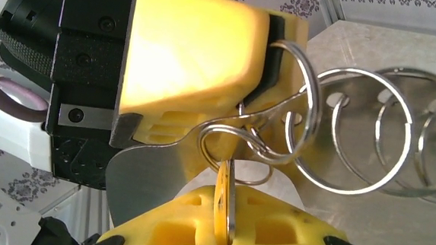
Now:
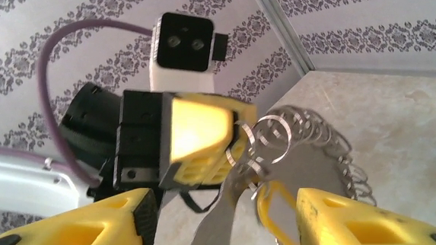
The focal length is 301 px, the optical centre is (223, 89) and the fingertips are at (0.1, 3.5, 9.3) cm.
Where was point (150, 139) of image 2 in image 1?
[112, 63]
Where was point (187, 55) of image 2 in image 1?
out of view
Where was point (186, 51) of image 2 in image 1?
out of view
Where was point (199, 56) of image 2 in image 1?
out of view
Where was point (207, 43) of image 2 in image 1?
out of view
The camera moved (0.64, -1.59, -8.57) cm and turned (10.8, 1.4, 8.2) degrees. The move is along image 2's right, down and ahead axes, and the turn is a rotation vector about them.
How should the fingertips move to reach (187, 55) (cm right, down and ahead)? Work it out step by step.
Match in image 1: out of view, so can't triangulate
Estimated depth ≈ 22.4 cm
Right of the camera = (x - centre x) * depth / focal length = (187 - 223) * 22.4 / 301 = -2.7 cm
Down from the camera = (y - centre y) * depth / focal length = (55 - 89) * 22.4 / 301 = -2.5 cm
Offset = (right, down, depth) - fingertips = (-2.7, -2.5, 22.4) - (0.1, 3.5, 9.3) = (-2.8, -6.0, 13.1) cm
Between the fingers? no
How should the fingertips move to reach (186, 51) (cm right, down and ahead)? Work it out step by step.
Match in image 1: out of view, so can't triangulate
Estimated depth ≈ 22.3 cm
Right of the camera = (x - centre x) * depth / focal length = (186 - 223) * 22.3 / 301 = -2.7 cm
Down from the camera = (y - centre y) * depth / focal length = (51 - 89) * 22.3 / 301 = -2.8 cm
Offset = (right, down, depth) - fingertips = (-2.7, -2.8, 22.3) - (0.1, 3.5, 9.3) = (-2.8, -6.3, 13.0) cm
Between the fingers? no
